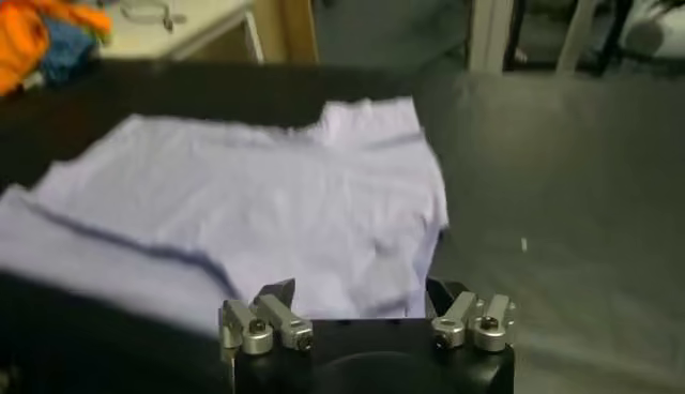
Prompt: Looking from the camera, how much further away is the spot at (495, 133) than the spot at (408, 244), in inches? No need to be exact.
Response: About 5 in

Prompt: For the spot at (154, 364) and the spot at (49, 228), which is farther from the camera?
Response: The spot at (49, 228)

Prompt: Would the spot at (549, 341) be farther from the viewpoint than the spot at (366, 82)? Answer yes or no.
Response: No

Prompt: Range to the spot at (463, 366), in inches? No need to be exact.
Response: About 5 in

